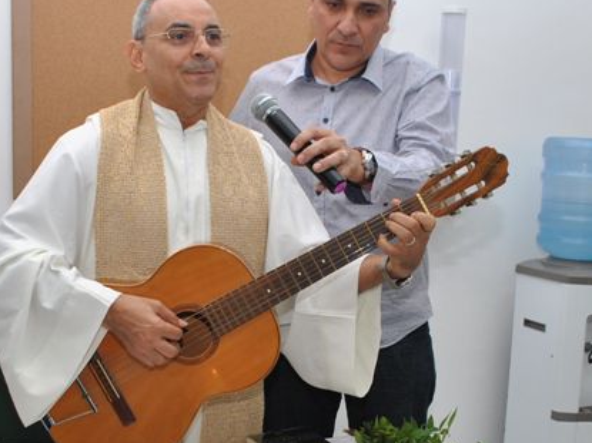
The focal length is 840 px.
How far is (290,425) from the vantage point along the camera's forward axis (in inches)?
83.3

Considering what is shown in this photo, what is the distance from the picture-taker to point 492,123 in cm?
330

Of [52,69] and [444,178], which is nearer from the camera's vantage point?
[444,178]

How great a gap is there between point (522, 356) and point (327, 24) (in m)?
1.70

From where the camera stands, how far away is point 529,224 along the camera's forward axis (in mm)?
3474

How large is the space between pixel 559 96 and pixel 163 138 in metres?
2.07

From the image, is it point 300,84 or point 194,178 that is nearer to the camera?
point 194,178

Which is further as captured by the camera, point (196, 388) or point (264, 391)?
point (264, 391)

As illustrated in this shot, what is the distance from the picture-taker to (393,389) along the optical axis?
7.19 feet

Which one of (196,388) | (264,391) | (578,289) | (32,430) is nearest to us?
(196,388)

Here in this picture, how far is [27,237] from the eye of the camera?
169cm

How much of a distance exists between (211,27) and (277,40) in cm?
101

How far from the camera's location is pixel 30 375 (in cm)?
166

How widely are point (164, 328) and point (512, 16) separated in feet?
7.18

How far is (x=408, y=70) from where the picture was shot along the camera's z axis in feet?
7.29

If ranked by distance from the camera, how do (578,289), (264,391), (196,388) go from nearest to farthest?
(196,388), (264,391), (578,289)

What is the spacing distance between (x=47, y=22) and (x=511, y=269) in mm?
2036

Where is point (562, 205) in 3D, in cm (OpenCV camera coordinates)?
(105, -6, 334)

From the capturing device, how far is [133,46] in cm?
189

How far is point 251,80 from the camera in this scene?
232cm

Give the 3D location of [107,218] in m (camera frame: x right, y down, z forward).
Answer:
(-0.40, -0.01, 1.79)

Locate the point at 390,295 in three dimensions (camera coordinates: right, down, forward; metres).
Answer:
(0.24, 0.19, 2.19)

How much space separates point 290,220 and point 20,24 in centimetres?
112
